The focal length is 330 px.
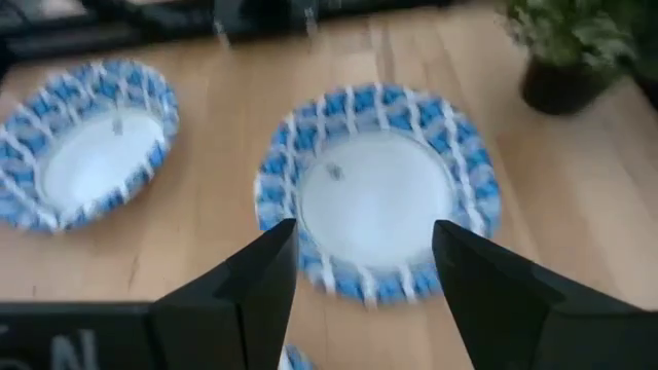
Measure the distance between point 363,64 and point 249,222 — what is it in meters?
0.218

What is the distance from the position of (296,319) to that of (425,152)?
182 mm

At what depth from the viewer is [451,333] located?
0.789ft

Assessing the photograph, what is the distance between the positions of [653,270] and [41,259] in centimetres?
50.8

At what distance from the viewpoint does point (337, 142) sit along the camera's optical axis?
31.9 cm

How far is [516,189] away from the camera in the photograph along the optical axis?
11.32 inches

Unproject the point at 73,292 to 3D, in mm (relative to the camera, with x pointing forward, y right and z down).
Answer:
(282, -219, 92)

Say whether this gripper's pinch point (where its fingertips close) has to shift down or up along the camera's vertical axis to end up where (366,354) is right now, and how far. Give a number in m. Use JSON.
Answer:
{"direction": "down", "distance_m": 0.103}

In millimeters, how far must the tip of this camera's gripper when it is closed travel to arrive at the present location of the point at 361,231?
174

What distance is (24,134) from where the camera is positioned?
33.2 centimetres

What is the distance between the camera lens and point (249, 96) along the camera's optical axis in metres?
0.370

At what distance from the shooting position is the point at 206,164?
0.332 metres

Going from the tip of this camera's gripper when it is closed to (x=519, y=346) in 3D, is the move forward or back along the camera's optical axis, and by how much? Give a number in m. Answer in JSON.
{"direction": "back", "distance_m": 0.041}

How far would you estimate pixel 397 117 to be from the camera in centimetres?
30.8

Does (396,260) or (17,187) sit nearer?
(396,260)

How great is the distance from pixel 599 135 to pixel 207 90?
15.87 inches

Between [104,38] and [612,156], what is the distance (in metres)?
0.576

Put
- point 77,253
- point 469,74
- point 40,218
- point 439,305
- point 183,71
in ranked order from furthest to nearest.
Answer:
point 183,71 > point 469,74 > point 77,253 > point 40,218 > point 439,305

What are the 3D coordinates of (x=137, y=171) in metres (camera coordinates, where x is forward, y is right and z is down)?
(0.284, -0.164, -0.013)

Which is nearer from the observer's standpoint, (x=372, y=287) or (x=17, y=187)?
(x=372, y=287)

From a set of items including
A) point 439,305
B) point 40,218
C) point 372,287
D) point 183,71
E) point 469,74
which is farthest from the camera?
point 183,71

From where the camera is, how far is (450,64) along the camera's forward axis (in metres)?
0.364

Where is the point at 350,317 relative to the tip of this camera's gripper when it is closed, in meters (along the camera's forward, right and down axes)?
(0.143, 0.006, 0.082)

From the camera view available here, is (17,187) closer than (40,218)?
No

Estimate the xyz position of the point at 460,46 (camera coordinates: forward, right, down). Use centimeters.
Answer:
(37.5, 15.0, -15.8)

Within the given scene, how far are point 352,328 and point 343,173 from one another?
5.30 inches

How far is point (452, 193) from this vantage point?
0.280 meters
